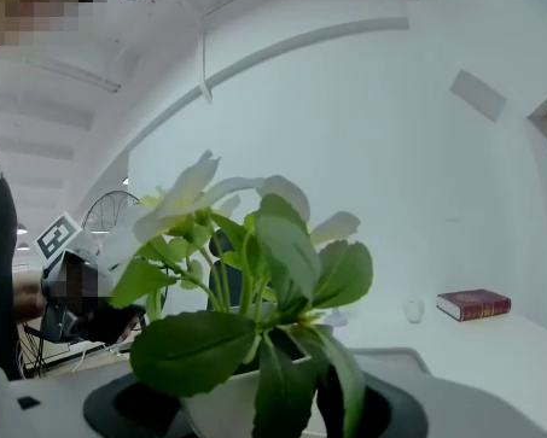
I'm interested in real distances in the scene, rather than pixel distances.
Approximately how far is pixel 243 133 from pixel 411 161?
2.503ft

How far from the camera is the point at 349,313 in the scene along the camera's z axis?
0.575m

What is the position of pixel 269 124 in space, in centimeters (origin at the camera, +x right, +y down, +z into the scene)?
(-1.1, -46.0, 87.3)

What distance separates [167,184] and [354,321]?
4.222 ft

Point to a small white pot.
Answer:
(216, 412)

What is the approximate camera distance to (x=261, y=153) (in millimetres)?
870

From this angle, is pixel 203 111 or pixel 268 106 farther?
pixel 203 111

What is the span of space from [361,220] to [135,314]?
721mm

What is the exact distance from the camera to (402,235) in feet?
1.982

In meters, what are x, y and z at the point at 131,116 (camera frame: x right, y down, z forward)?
(-1.328, -1.074, 1.414)

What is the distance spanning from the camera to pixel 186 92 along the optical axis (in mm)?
1082

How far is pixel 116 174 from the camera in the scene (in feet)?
5.450

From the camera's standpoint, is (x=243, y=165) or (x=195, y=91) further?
(x=195, y=91)

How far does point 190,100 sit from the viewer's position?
113.8cm

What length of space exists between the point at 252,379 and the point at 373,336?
0.504 meters

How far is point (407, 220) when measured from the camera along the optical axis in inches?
23.82

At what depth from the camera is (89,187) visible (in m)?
1.763

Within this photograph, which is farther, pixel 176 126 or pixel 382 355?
pixel 176 126
